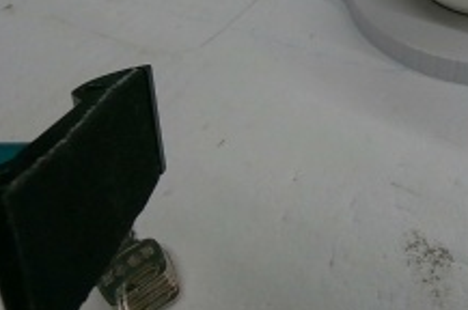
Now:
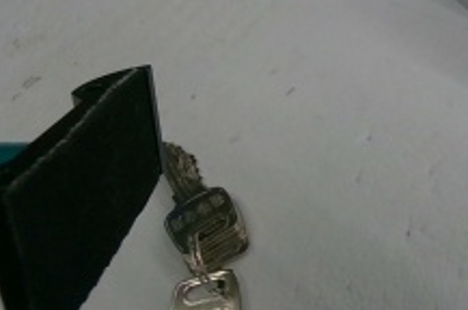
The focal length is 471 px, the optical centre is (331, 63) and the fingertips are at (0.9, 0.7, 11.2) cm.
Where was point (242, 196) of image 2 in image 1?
[173, 246]
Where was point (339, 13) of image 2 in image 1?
[267, 67]
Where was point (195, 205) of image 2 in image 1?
[126, 258]
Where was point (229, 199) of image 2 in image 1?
[160, 248]
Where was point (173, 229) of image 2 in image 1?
[104, 283]
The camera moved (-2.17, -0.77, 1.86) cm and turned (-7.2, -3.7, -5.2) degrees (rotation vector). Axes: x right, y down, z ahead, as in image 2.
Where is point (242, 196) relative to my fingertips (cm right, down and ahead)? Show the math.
Same point in image 1: (173, 246)
Lens distortion: small
With the camera's turn undone = (173, 246) rotated by (7.2, 3.7, 5.2) degrees = (199, 165)
Disparity in x = 199 - 242 = -43 px
Pixels from centre = 199 - 331 = -132 px
Depth = (focal length * move right - pixels from centre * move ahead) / disparity = (471 * (-2.17) - (-132) * 1.86) / (-43) = (-1022.07 - (-245.52)) / (-43) = -776.55 / (-43) = 18.1 cm
Right of the camera = (x - centre x) * depth / focal length = (242 - 331) * 18.1 / 471 = -3.4 cm
Down from the camera = (y - centre y) * depth / focal length = (196 - 63) * 18.1 / 471 = 5.1 cm
Offset = (right, down, depth) - fingertips = (-3.4, 5.1, 18.1) - (0.9, 0.7, 11.2) = (-4.3, 4.4, 6.9) cm
Would closing now pinch that exact spot? no
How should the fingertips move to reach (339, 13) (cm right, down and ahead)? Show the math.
Same point in image 1: (267, 67)
Lens distortion: small
With the camera's turn undone = (267, 67) rotated by (7.2, 3.7, 5.2) degrees = (300, 3)
Disparity in x = 300 - 339 = -39 px
Pixels from centre = 300 - 331 = -31 px
Depth = (focal length * move right - pixels from centre * move ahead) / disparity = (471 * (-2.17) - (-31) * 1.86) / (-39) = (-1022.07 - (-57.66)) / (-39) = -964.41 / (-39) = 24.7 cm
Right of the camera = (x - centre x) * depth / focal length = (339 - 331) * 24.7 / 471 = 0.4 cm
Down from the camera = (y - centre y) * depth / focal length = (13 - 63) * 24.7 / 471 = -2.6 cm
Offset = (right, down, depth) - fingertips = (0.4, -2.6, 24.7) - (0.9, 0.7, 11.2) = (-0.5, -3.3, 13.5) cm
Would closing now pinch that exact spot? no
